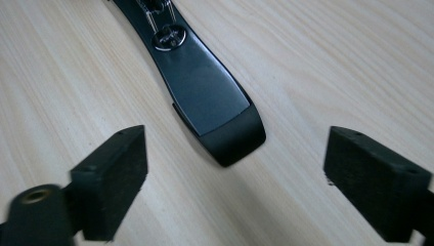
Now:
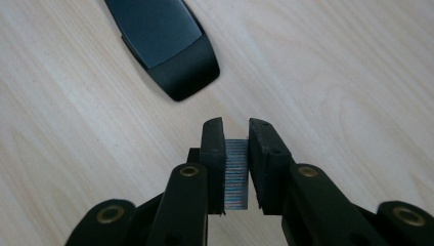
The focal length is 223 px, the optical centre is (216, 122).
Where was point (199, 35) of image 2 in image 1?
[247, 104]
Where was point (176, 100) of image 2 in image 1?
[223, 166]
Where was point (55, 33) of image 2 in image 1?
[113, 100]
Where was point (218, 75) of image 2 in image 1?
[264, 141]
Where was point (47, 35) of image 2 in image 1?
[105, 102]
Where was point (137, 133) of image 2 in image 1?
[184, 198]
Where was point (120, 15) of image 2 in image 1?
[174, 87]
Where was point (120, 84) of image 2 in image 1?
[169, 148]
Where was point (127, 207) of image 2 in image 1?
on the gripper
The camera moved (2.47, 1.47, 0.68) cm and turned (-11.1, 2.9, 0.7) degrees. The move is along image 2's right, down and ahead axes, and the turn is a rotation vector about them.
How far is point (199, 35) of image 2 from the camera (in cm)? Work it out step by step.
Same point in image 1: (247, 104)
Lens distortion: small
Corrected for the turn = (247, 104) rotated by (11.1, -2.9, -0.7) degrees = (236, 59)
Shift in x = 236 - 199 = 37 px
Pixels from centre = 236 - 216 = 20 px
Depth = (focal length · move right - pixels from centre · move ahead) / shift = (223 · 2.47 - 20 · 0.68) / 37 = (550.81 - 13.6) / 37 = 537.21 / 37 = 14.5 cm
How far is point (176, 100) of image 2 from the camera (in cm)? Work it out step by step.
Same point in image 1: (223, 166)
Lens distortion: small
Corrected for the turn = (223, 166) rotated by (11.1, -2.9, -0.7) degrees = (212, 122)
Shift in x = 212 - 176 = 36 px
Pixels from centre = 212 - 216 = -4 px
Depth = (focal length · move right - pixels from centre · move ahead) / shift = (223 · 2.47 - (-4) · 0.68) / 36 = (550.81 - (-2.72)) / 36 = 553.53 / 36 = 15.4 cm
